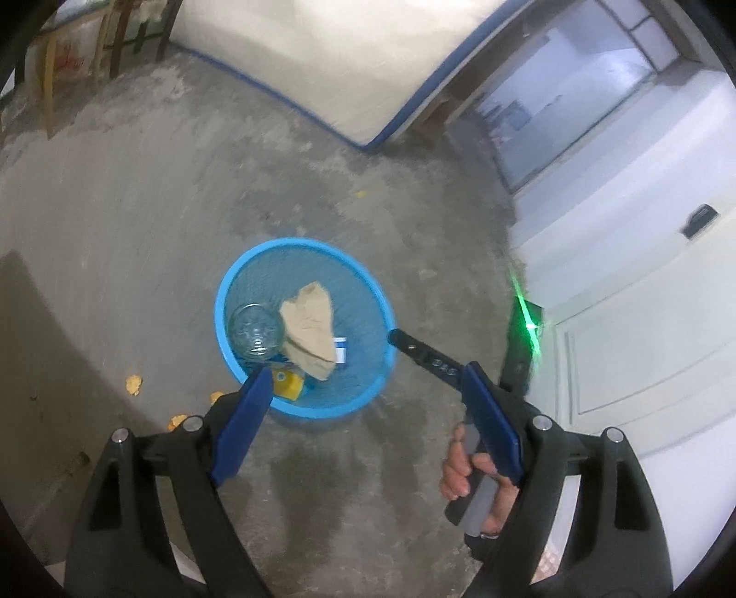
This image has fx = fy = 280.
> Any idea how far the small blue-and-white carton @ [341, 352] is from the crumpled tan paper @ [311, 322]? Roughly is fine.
about 3in
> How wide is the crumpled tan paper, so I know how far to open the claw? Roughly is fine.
about 3in
